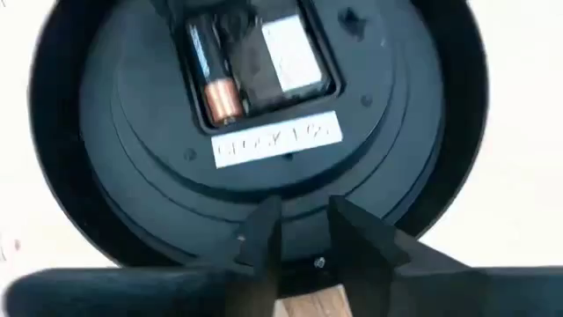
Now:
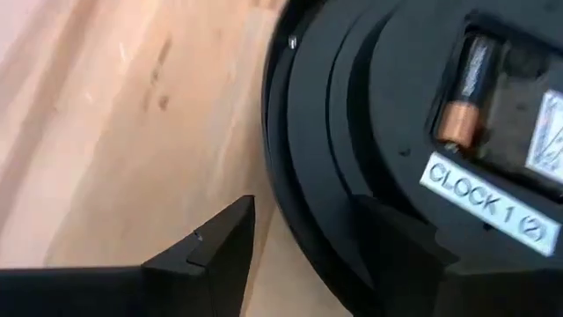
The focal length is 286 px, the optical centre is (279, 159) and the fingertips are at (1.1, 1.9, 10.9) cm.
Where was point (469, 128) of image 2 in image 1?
[232, 96]
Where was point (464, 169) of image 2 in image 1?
[243, 129]
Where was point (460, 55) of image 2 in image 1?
[184, 48]
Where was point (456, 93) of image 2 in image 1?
[200, 80]
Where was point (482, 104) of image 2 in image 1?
[231, 72]
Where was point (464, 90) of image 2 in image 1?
[203, 73]
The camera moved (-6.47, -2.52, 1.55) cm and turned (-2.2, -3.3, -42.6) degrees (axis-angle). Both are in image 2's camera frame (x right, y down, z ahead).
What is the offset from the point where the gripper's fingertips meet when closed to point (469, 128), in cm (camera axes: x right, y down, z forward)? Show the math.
Same point in image 1: (232, 96)
Lens distortion: small
Corrected for the turn = (232, 96) rotated by (2.2, 3.3, 42.6) degrees = (306, 76)
Shift in x = 306 - 469 = -163 px
Pixels from centre = 306 - 279 = 27 px
Depth = (focal length · move right - pixels from centre · move ahead) / shift = (286 · (-6.47) - 27 · 1.55) / (-163) = (-1850.42 - 41.85) / (-163) = -1892.27 / (-163) = 11.6 cm
Right of the camera = (x - centre x) · depth / focal length = (469 - 279) · 11.6 / 286 = 7.7 cm
Down from the camera = (y - centre y) · depth / focal length = (128 - 159) · 11.6 / 286 = -1.3 cm
From the fingertips = (right, down, depth) - fingertips = (7.7, -1.3, 11.6) - (1.1, 1.9, 10.9) = (6.6, -3.2, 0.7) cm
Is that point where the fingertips would close? no
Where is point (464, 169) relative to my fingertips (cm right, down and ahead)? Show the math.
Same point in image 1: (243, 129)
Lens distortion: small
Corrected for the turn = (243, 129) rotated by (2.2, 3.3, 42.6) degrees = (292, 108)
Shift in x = 292 - 464 = -172 px
Pixels from centre = 292 - 279 = 13 px
Depth = (focal length · move right - pixels from centre · move ahead) / shift = (286 · (-6.47) - 13 · 1.55) / (-172) = (-1850.42 - 20.15) / (-172) = -1870.57 / (-172) = 10.9 cm
Right of the camera ≈ 7.2 cm
Down from the camera ≈ 0.4 cm
From the fingertips = (right, down, depth) - fingertips = (7.2, 0.4, 10.9) - (1.1, 1.9, 10.9) = (6.1, -1.5, 0.0) cm
Is that point where the fingertips would close? no
